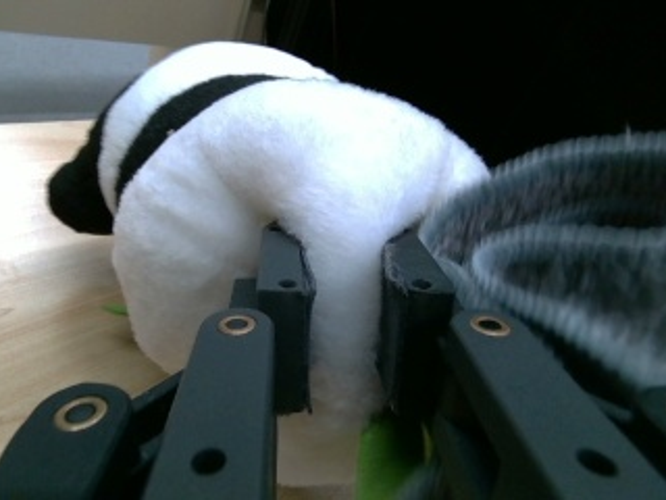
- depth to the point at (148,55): 165 centimeters
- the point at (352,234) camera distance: 10 centimeters
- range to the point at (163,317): 12 centimeters
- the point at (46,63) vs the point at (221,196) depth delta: 131 centimeters
